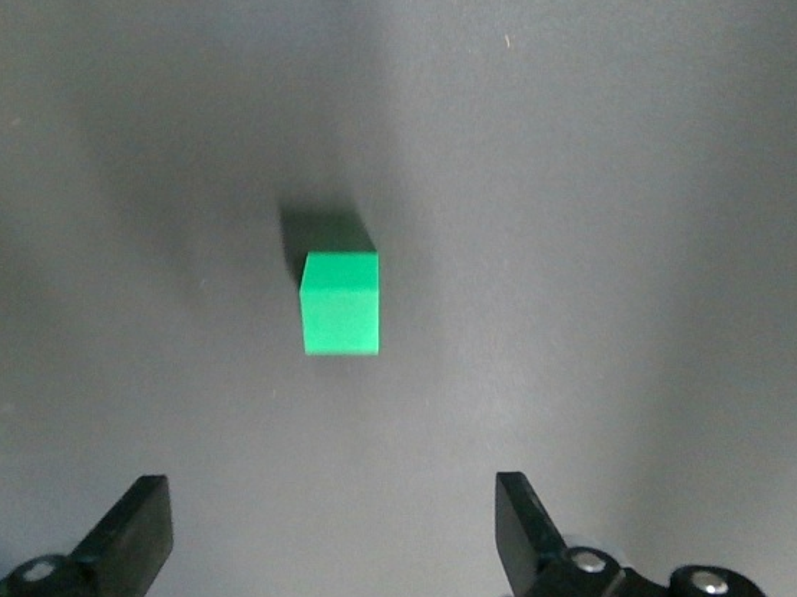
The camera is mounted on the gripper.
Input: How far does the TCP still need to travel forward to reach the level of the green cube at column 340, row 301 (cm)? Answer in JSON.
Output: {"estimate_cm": 9.3}
